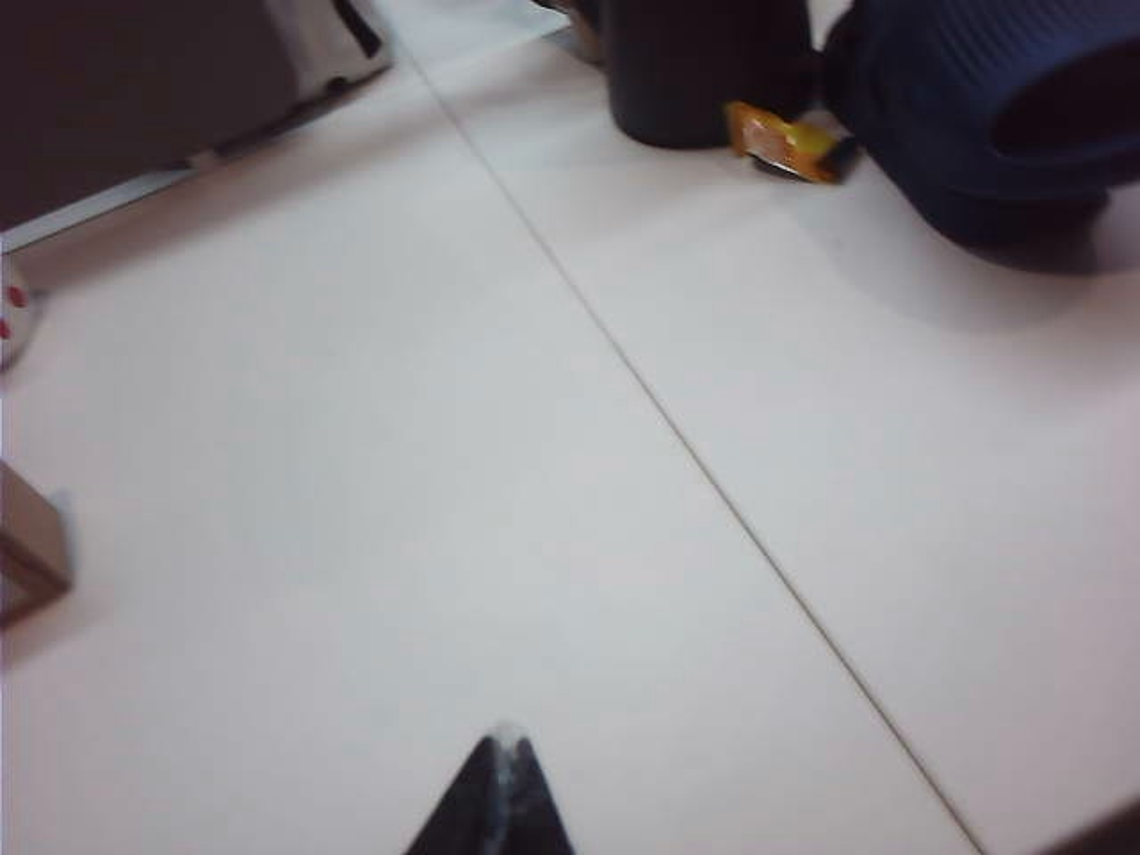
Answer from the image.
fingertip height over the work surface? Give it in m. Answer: 0.194
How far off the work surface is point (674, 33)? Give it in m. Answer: 0.073
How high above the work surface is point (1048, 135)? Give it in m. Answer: 0.071
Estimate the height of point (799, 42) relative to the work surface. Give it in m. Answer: 0.043
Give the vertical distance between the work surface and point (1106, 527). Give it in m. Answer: 0.000
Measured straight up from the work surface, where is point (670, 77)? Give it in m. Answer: 0.046
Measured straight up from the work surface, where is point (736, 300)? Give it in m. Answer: 0.000
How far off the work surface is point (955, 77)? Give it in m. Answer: 0.085
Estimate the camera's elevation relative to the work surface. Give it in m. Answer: 0.286
